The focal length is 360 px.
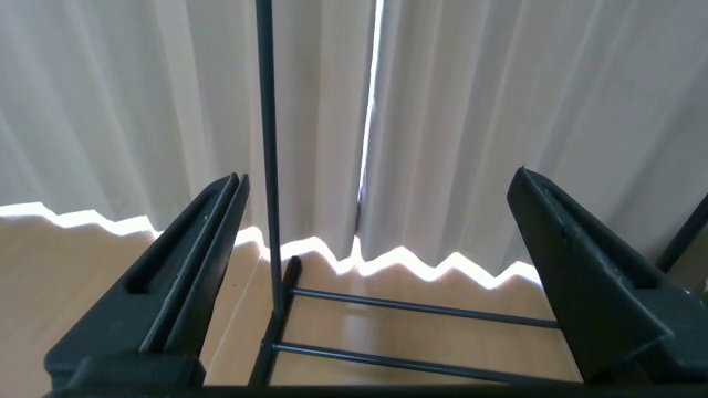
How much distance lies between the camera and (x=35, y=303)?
0.893 meters

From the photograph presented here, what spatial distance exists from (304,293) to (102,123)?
0.710 m

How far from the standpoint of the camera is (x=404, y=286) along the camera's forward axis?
3.311 ft

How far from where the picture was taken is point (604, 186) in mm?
840

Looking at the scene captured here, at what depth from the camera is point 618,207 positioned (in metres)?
0.861

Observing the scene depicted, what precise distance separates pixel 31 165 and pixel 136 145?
15.85 inches

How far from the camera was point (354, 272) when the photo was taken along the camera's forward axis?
104.9 centimetres

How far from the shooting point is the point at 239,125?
91.6 cm

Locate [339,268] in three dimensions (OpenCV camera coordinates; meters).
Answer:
(-0.030, 0.204, 1.056)

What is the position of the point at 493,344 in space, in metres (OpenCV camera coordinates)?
(0.356, 0.359, 0.873)

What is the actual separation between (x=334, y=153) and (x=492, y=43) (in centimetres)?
43.1

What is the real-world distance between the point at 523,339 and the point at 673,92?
24.81 inches

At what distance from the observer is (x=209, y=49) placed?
80.4 cm

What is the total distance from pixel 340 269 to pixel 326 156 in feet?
1.114

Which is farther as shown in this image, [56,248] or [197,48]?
[56,248]

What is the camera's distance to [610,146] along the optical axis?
0.790 meters

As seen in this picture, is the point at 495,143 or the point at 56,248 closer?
the point at 495,143

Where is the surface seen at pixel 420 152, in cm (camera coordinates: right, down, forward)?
(17.7, -11.6, 88.8)

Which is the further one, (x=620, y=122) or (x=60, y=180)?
(x=60, y=180)

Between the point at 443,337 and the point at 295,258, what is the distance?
0.460 metres

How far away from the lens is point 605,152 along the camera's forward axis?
31.43 inches
